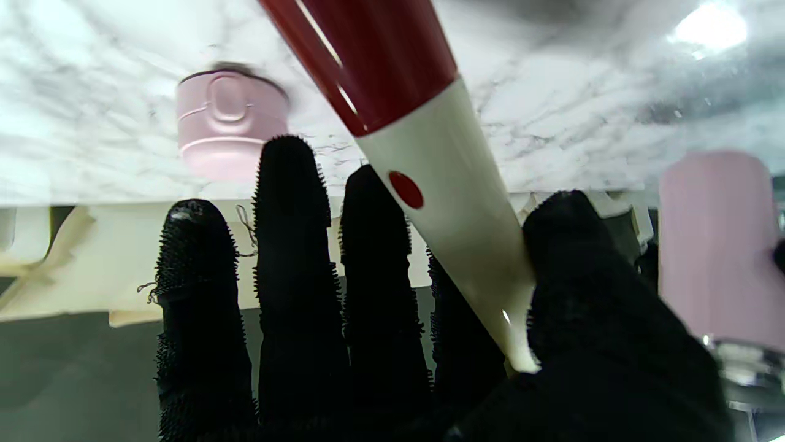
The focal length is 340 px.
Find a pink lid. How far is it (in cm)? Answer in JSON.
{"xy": [233, 105], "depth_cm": 17.7}
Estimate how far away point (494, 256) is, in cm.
8.1
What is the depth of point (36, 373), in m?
0.42
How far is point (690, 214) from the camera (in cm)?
22.5
